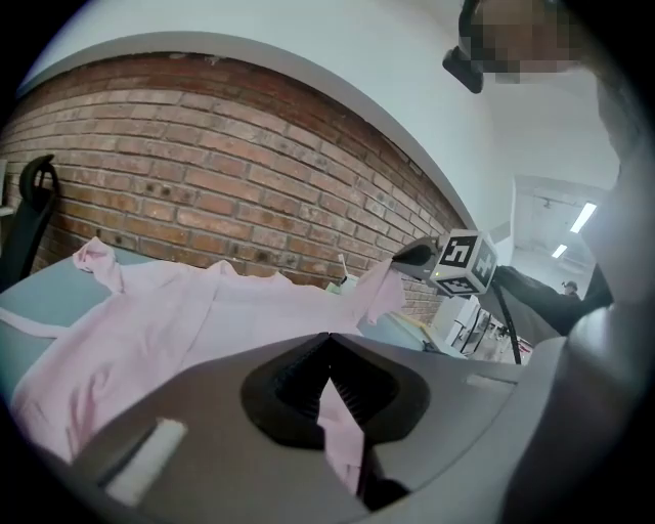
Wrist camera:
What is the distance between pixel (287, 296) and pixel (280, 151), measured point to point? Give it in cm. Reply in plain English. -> roughly 44.0cm
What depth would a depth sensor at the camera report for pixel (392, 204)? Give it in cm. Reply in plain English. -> 64.1cm from the camera.
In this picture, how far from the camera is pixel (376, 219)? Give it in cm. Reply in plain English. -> Approximately 62.8cm.
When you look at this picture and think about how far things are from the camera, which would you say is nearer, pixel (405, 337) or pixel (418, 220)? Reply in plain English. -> It looks like pixel (405, 337) is nearer.
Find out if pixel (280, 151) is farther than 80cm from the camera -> No.
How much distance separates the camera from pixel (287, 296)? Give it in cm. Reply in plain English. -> It's roughly 43.2cm from the lens.
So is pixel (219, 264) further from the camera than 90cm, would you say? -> No.
